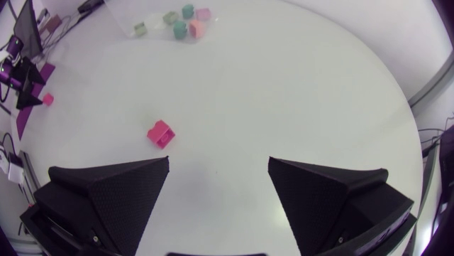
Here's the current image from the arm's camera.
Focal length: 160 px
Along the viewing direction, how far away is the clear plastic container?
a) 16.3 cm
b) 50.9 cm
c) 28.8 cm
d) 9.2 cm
c
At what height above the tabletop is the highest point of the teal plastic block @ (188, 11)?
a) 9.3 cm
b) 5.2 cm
a
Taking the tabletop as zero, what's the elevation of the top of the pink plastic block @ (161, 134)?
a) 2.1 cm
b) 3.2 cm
b
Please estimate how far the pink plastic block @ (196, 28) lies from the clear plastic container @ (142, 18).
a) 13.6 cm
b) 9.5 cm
a
